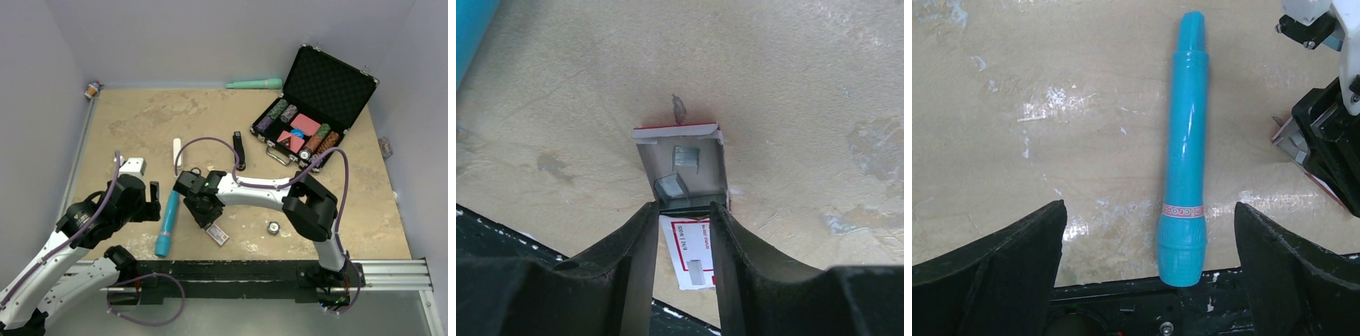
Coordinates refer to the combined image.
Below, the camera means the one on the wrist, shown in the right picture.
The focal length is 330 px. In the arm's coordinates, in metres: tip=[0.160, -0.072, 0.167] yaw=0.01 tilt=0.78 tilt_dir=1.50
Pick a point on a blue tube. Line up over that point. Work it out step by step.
Blue tube: pixel (1187, 136)
Going straight down, the gripper lands at: (1144, 169)
Gap right in the picture ≈ 0.035 m
Gap up in the picture ≈ 0.030 m
Picture right, in the arm's axes = (cos(yaw), sin(yaw)) = (cos(0.01), sin(0.01)) = (1.000, 0.010)
Picture up, in the arm's axes = (-sin(yaw), cos(yaw)) = (-0.010, 1.000)
Move = gap right × picture right + gap up × picture up = 0.035 × (1.000, 0.010) + 0.030 × (-0.010, 1.000) = (0.035, 0.030) m
Goal = tip + move = (0.160, -0.072) + (0.035, 0.030) = (0.195, -0.042) m
Length of the move = √(0.035² + 0.030²) = 0.046 m
Lined up already (within 0.02 m)? 0.046 ≥ 0.02, so no
